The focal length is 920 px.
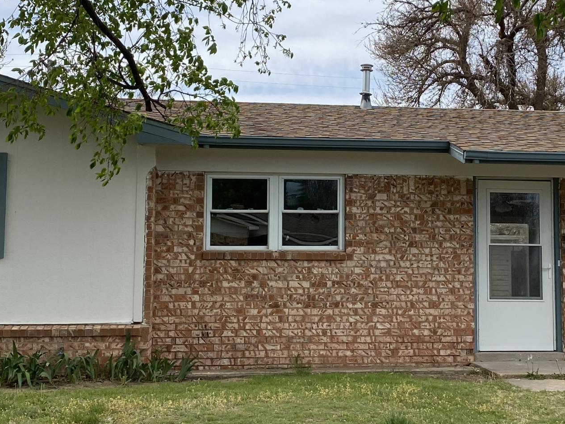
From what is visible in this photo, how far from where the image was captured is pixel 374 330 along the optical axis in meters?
12.0

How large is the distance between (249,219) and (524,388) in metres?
4.29

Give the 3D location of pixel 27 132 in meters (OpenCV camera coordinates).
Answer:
(-2.95, -0.93, 11.04)

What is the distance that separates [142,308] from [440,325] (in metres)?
3.83

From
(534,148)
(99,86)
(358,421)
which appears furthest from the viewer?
(534,148)

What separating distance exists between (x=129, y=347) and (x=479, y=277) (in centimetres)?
465

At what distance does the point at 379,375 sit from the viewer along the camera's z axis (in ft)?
36.6

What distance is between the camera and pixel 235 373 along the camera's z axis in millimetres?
11580

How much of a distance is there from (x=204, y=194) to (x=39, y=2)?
404 cm

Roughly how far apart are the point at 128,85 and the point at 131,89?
58 millimetres

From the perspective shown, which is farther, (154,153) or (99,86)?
(154,153)

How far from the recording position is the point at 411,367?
39.0 feet

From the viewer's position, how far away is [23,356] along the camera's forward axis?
11.1m

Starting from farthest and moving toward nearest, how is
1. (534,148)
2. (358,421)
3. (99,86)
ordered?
(534,148) > (99,86) > (358,421)

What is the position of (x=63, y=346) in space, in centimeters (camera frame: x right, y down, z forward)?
(-256, 158, 1122)

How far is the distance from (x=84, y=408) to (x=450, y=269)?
5512mm

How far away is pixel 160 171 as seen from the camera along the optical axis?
39.6 feet

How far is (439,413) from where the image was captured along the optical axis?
8042 mm

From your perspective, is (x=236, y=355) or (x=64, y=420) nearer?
(x=64, y=420)

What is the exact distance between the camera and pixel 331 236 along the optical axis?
40.0 ft

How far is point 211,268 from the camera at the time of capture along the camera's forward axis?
12.0 m

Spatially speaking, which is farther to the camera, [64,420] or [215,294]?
[215,294]

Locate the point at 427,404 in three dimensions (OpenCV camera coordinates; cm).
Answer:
(135, 179, 852)
